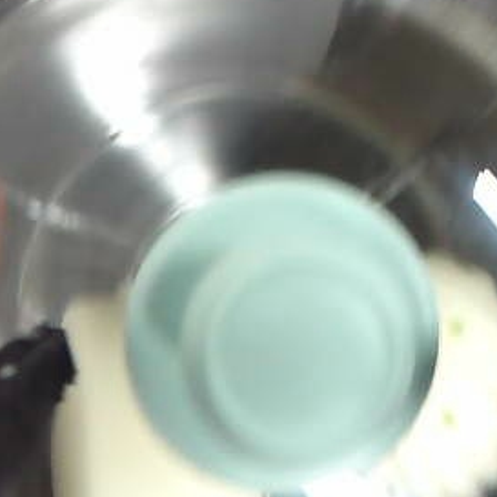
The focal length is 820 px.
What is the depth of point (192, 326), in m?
0.11
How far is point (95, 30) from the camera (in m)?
0.15
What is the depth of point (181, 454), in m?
0.12
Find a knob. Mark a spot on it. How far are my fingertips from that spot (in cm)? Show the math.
Where the fingertips would meet: pixel (304, 347), depth: about 12.3 cm
Knob: pixel (284, 332), depth: about 10.3 cm
Forward = object depth - fingertip depth = 10.3 - 12.3 = -2.0 cm
Right of the fingertips: about -0.3 cm
Down from the fingertips: about -0.7 cm
Straight-line distance = sqrt(forward^2 + right^2 + down^2) = sqrt((-2.0)^2 + (-0.3)^2 + (-0.7)^2) = 2.1 cm
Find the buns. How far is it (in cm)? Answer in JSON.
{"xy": [476, 386], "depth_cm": 17.3}
